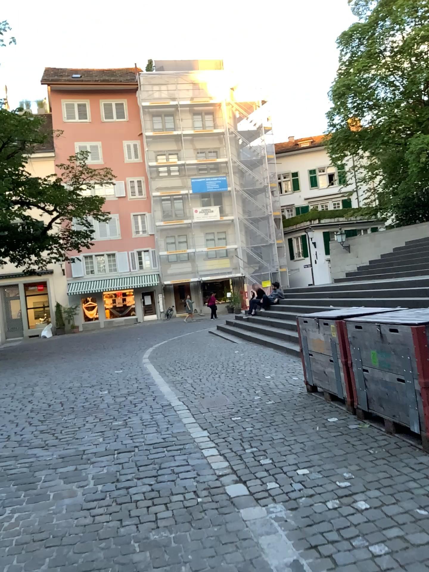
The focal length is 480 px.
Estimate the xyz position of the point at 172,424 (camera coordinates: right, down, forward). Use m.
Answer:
(-0.42, 1.46, 4.83)

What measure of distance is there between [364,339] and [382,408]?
61cm

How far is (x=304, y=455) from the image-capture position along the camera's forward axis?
12.1 feet

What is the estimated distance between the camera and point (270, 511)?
9.47 ft

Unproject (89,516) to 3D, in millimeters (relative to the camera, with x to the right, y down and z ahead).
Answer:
(-789, 1503, 3035)

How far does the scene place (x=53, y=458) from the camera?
417 cm

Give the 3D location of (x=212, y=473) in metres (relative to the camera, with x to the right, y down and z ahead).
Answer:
(-0.01, 1.44, 3.54)

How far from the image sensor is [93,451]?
424 centimetres

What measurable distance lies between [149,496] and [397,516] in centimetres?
158

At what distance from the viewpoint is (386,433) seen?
392 cm

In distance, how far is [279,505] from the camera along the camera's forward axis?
295 cm

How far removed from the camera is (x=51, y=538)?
2793 millimetres

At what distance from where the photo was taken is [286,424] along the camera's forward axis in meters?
4.50

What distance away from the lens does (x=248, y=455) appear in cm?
382
